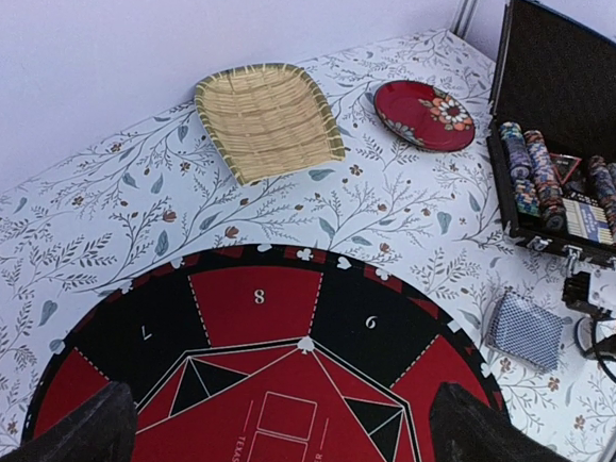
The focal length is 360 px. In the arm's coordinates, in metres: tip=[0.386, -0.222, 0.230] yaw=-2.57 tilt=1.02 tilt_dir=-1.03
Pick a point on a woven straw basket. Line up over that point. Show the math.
Woven straw basket: pixel (267, 117)
Spot straight below the gripper: (270, 426)
Gap right in the picture ≈ -0.011 m
Gap up in the picture ≈ 0.372 m
Picture right, in the arm's axes = (cos(yaw), sin(yaw)) = (cos(-2.57), sin(-2.57)) = (-0.841, -0.541)
Picture up, in the arm's axes = (-sin(yaw), cos(yaw)) = (0.541, -0.841)
Move = gap right × picture right + gap up × picture up = -0.011 × (-0.841, -0.541) + 0.372 × (0.541, -0.841) = (0.211, -0.307) m
Target = tip + move = (0.386, -0.222) + (0.211, -0.307) = (0.597, -0.529) m
Length of the move = √(0.211² + (-0.307)²) = 0.373 m
Lined up already (within 0.02 m)? 0.373 ≥ 0.02, so no
